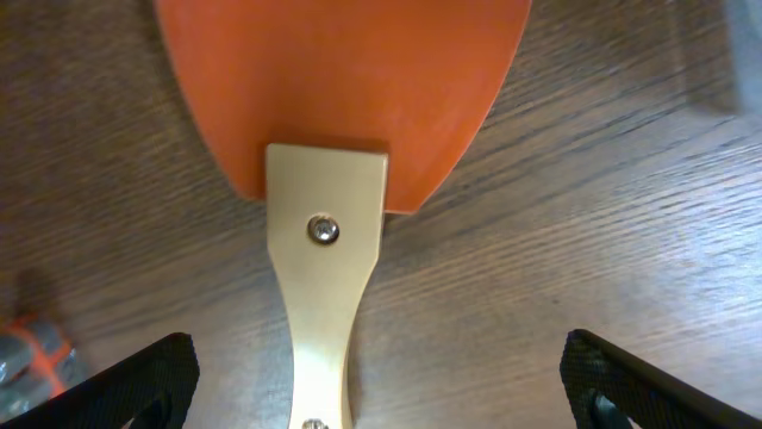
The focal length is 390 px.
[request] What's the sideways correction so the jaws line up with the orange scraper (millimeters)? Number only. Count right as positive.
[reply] -10
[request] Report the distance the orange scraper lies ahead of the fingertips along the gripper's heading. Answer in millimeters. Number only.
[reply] 36
